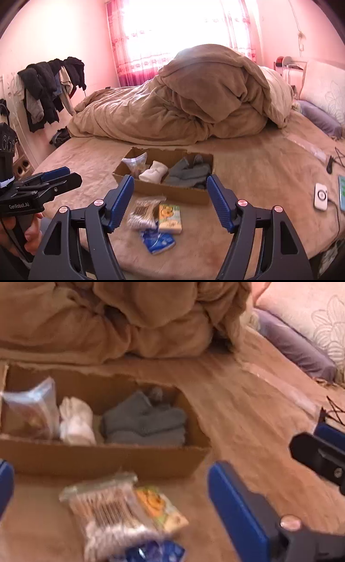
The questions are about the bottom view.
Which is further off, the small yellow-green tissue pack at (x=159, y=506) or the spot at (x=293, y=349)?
the spot at (x=293, y=349)
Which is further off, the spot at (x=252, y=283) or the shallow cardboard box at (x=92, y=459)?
the spot at (x=252, y=283)
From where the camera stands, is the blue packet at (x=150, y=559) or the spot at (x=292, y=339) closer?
the blue packet at (x=150, y=559)
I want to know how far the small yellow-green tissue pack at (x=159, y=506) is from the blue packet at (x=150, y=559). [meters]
0.059 meters
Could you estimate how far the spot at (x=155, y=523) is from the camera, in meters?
0.274 meters
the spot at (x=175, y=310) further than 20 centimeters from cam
yes
